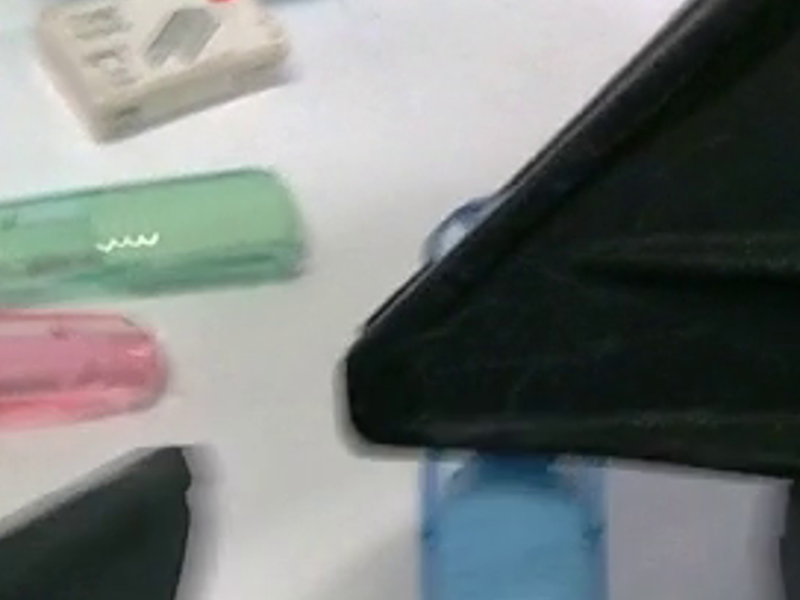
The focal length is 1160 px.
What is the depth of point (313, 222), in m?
0.296
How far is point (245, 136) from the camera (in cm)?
30.0
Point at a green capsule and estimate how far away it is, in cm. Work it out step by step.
Location: (207, 230)
Edges: (101, 188), (114, 299)
Apparent size = √((114 - 101)² + (299 - 188)²) = 112 px
Actual size ≈ 2.6 cm
Distance from the camera = focal length × actual size / apparent size = 1160 × 2.6 / 112 = 26.9 cm
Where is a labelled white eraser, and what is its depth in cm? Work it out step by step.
Location: (148, 54)
Edges: (56, 82), (268, 12)
Apparent size = √((268 - 56)² + (82 - 12)²) = 223 px
Actual size ≈ 5.6 cm
Distance from the camera = focal length × actual size / apparent size = 1160 × 5.6 / 223 = 29.1 cm
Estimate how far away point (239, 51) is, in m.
0.293
